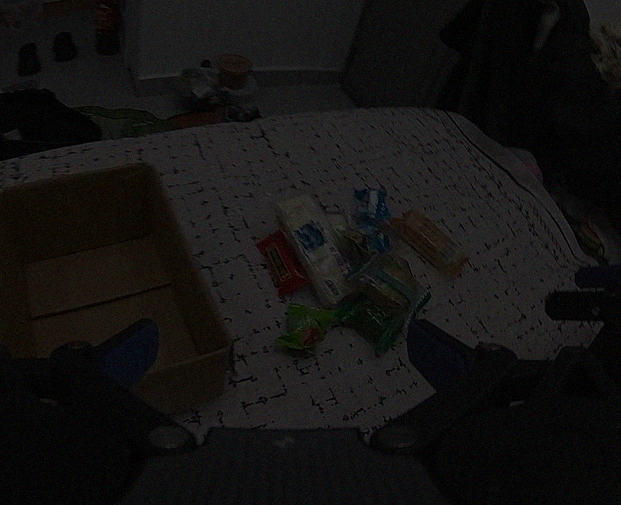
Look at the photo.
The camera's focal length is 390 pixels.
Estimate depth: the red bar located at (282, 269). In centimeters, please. 39.9
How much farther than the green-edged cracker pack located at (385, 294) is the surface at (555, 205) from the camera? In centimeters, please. 22.0
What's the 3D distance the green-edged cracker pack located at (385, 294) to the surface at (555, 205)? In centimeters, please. 43.8
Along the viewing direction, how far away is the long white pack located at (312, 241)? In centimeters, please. 39.6
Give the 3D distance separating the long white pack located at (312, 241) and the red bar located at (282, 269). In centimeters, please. 4.2
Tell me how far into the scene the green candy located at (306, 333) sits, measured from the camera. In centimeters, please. 34.6
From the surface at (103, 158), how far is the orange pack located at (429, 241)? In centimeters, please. 42.6
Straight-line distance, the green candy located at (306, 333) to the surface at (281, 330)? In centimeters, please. 3.3
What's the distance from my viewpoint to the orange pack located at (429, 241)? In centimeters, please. 45.9
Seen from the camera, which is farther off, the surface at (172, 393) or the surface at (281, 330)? surface at (281, 330)
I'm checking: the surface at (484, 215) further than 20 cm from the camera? yes
